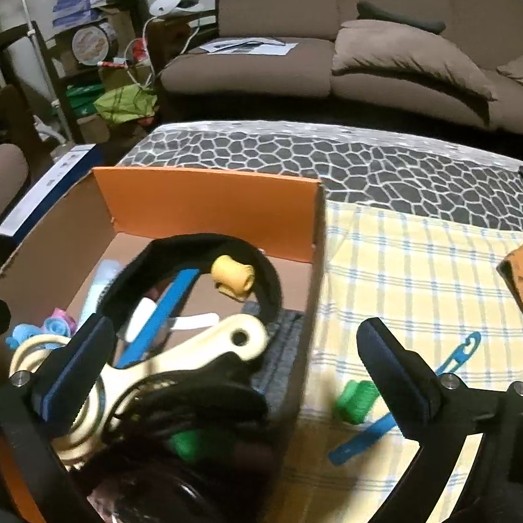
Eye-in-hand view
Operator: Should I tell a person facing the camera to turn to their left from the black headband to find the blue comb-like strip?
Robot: yes
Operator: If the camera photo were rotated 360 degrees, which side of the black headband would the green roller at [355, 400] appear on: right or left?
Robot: right
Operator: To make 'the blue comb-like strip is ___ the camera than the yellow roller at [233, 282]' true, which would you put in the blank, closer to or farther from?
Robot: closer to
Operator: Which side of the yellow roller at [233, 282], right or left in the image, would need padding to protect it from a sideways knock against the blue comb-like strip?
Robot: right
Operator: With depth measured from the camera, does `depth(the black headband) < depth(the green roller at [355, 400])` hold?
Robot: no
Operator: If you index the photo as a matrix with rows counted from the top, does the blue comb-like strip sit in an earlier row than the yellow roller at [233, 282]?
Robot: no
